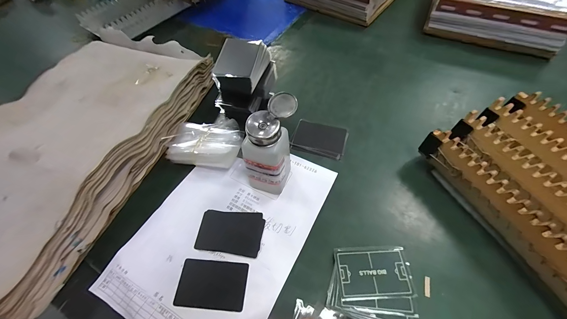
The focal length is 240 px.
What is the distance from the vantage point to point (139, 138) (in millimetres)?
360

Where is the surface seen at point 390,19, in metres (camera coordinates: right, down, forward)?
(0.269, -0.353, 0.613)

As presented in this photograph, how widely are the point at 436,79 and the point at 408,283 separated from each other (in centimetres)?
39.7

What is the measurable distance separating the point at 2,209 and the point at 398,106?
23.29 inches

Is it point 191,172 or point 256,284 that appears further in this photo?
point 191,172

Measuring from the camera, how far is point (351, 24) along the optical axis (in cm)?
61.2

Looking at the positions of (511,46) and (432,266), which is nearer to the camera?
(432,266)

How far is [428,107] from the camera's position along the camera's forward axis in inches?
17.49

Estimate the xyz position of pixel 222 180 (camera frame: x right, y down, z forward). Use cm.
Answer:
(-9.6, 3.3, 38.3)

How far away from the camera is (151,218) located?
0.347 metres

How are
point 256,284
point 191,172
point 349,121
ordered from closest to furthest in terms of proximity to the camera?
point 256,284 < point 191,172 < point 349,121

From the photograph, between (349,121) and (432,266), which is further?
(349,121)

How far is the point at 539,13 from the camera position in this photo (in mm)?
467

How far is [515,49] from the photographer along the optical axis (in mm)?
531

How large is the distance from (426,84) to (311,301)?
445 millimetres

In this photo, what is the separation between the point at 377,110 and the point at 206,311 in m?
0.414

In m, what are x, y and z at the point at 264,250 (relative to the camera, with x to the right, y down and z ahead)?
(-0.025, 0.122, 0.325)

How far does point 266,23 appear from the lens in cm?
64.9

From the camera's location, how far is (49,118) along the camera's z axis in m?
0.375

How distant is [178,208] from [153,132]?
129mm

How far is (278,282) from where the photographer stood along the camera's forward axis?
30.0 cm

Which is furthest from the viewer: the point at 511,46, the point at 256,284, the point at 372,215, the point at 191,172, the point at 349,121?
the point at 511,46

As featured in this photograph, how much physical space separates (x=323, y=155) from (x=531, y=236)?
0.265 metres
